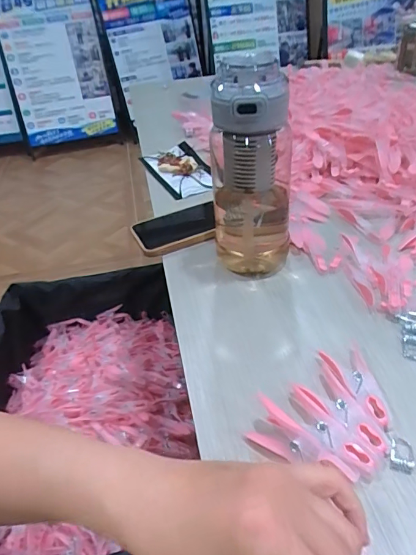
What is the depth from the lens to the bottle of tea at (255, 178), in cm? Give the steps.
Edges: (251, 53), (250, 276)
Real size parallel to the image plane: about 23.0 cm
Apparent size = sqrt((251 - 250)^2 + (276 - 53)^2) = 223 px
Focal length: about 430 px
Distance from the camera = focal length * real size / apparent size = 430 * 23.0 / 223 = 44.3 cm
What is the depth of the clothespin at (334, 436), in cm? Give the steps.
Edges: (291, 390), (373, 473)
Real size parallel to the image plane: about 8.6 cm
Apparent size = sqrt((373 - 291)^2 + (473 - 390)^2) = 117 px
Distance from the camera = focal length * real size / apparent size = 430 * 8.6 / 117 = 31.6 cm
